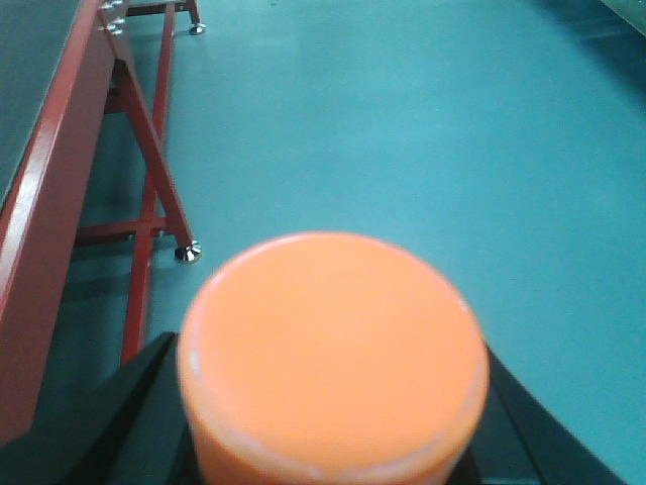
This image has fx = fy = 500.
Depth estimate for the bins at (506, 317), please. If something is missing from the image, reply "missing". missing
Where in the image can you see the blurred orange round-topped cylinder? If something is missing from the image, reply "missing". (333, 344)
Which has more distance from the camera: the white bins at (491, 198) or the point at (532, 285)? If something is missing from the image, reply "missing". missing
